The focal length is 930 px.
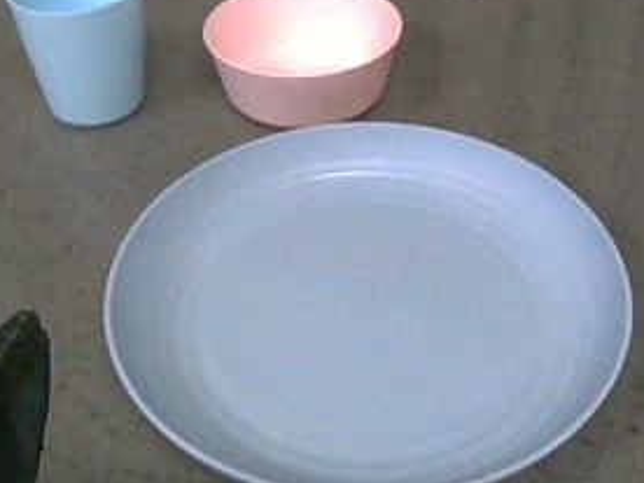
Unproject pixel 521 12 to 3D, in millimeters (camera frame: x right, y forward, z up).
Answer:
(142, 644, 163)

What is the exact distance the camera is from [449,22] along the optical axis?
63.7cm

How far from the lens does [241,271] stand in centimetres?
43.3

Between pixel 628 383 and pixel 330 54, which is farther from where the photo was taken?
pixel 330 54

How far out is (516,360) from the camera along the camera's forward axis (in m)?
0.389

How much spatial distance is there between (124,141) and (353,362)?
0.220 meters

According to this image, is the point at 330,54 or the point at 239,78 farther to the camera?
the point at 330,54

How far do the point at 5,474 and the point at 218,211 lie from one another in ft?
1.198

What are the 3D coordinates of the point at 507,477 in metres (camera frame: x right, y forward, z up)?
(0.064, 0.327, -0.080)

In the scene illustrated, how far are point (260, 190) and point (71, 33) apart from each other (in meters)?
0.138

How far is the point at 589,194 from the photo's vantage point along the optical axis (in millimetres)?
484

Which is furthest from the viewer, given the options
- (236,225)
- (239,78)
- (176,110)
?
(176,110)

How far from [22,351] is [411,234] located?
1.193 ft

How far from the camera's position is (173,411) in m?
0.364

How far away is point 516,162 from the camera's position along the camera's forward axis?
45.5 centimetres

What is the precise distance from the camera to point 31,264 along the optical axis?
45.5 centimetres

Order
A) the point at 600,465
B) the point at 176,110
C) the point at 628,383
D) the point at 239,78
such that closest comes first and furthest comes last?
the point at 600,465, the point at 628,383, the point at 239,78, the point at 176,110

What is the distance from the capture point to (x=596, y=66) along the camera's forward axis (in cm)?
58.4

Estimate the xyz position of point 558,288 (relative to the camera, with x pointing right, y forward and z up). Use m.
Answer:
(0.105, 0.414, -0.020)

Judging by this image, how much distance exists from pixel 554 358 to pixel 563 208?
79mm

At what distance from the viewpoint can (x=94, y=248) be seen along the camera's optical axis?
0.464m

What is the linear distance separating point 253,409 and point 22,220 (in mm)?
181

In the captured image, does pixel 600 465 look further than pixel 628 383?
No
